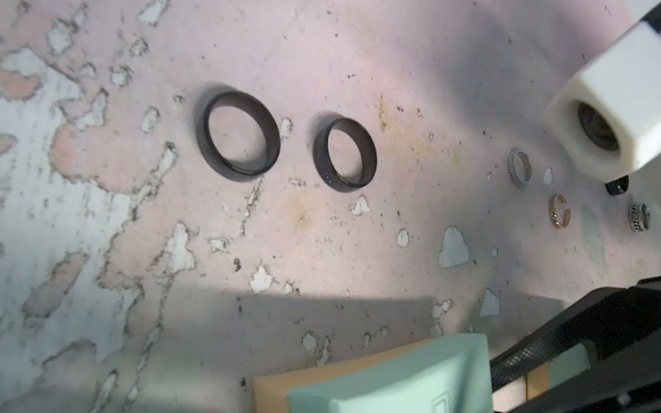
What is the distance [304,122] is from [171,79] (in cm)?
4.2

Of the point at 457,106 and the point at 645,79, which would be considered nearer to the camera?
the point at 645,79

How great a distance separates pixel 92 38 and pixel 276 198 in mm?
58

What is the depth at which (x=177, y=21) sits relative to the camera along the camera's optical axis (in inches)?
4.71

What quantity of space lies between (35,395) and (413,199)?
5.23 inches

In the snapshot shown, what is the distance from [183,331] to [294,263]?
0.038m

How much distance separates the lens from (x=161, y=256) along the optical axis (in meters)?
0.102

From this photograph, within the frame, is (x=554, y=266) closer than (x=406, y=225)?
No

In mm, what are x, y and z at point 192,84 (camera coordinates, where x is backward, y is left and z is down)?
(-118, 39, -31)

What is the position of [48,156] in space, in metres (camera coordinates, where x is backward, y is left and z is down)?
(-0.095, 0.065, -0.010)

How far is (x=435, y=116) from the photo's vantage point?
17.5 centimetres

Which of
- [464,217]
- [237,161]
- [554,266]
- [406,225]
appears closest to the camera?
[237,161]

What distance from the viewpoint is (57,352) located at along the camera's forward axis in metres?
0.086

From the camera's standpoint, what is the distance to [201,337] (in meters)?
0.102

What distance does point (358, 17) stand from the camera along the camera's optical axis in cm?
15.9

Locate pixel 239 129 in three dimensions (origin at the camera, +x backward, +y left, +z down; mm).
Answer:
(-123, 27, -20)

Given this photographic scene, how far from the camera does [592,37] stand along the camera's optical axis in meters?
0.290

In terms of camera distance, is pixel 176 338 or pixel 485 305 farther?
pixel 485 305

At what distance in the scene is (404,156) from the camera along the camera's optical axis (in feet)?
0.526

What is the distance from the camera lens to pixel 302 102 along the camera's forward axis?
13.8cm

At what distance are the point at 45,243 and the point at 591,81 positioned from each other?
15.0cm

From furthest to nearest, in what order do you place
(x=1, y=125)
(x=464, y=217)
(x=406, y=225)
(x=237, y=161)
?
(x=464, y=217), (x=406, y=225), (x=237, y=161), (x=1, y=125)
